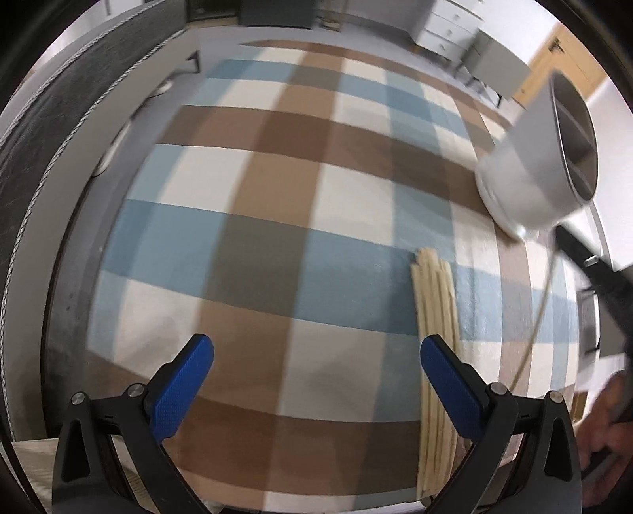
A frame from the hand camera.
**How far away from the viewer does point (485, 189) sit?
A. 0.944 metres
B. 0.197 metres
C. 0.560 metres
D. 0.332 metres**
B

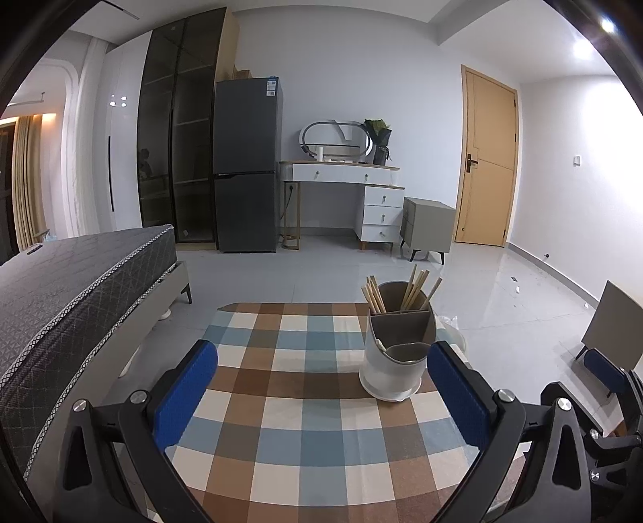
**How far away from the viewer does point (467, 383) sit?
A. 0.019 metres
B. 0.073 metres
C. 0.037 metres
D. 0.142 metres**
B

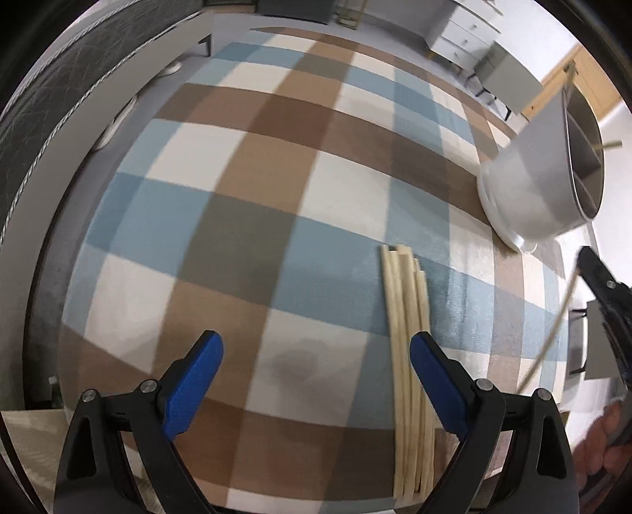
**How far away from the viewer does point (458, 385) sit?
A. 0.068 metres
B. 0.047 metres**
A

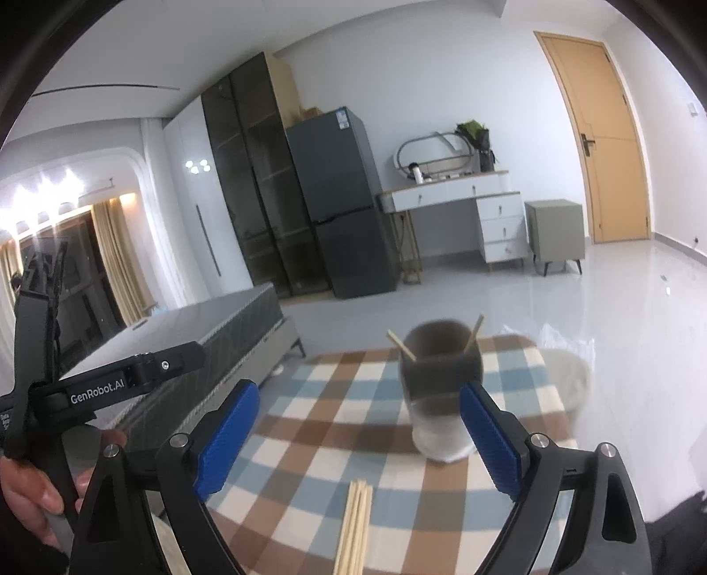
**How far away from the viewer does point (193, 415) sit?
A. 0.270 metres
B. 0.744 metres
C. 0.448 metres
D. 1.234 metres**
B

